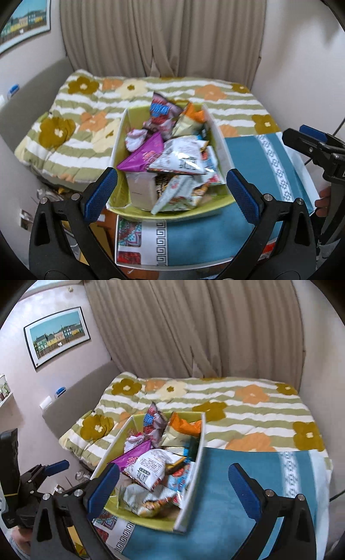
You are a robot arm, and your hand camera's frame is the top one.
How far is the blue patterned cloth at column 254, row 168 from me, looking through this camera in mm? Answer in JSON. -> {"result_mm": 415}
what depth is the white crinkled bag at column 183, row 156 at
In mm, please. Answer in JSON. -> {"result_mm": 259}
closer one? the flowered bedspread at column 71, row 128 / the purple pouch at column 144, row 156
Answer in JSON. -> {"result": "purple pouch"}
the depth at pixel column 159, row 86 in mm? Answer in JSON. -> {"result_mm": 1152}
Guess how far pixel column 111, row 32 is from the lens. In mm, please. Answer in JSON. -> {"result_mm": 888}
Can you tell me which is farther away, pixel column 216, row 142 or pixel column 146, row 167? Answer in JSON. -> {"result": "pixel column 216, row 142"}
